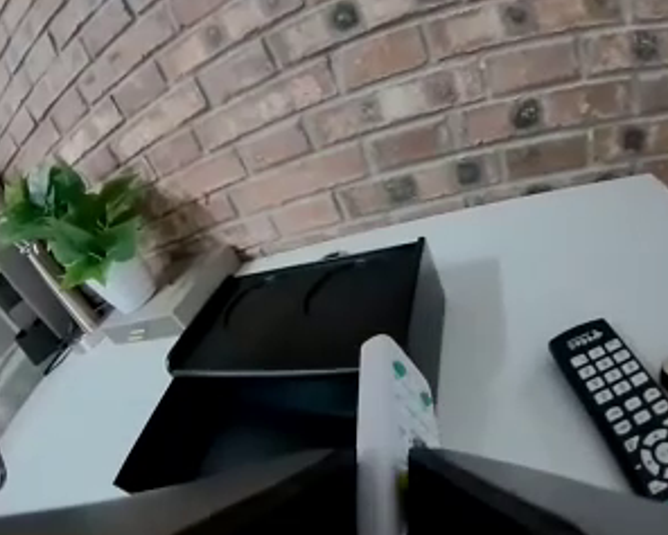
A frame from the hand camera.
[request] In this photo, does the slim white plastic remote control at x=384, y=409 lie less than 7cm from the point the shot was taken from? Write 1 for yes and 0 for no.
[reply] 0
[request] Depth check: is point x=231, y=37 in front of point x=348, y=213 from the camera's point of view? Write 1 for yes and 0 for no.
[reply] 1
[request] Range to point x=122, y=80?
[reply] The depth is 48.9cm.
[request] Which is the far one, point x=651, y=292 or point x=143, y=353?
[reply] Looks like point x=143, y=353.
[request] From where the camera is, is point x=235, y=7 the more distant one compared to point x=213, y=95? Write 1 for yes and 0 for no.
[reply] 0
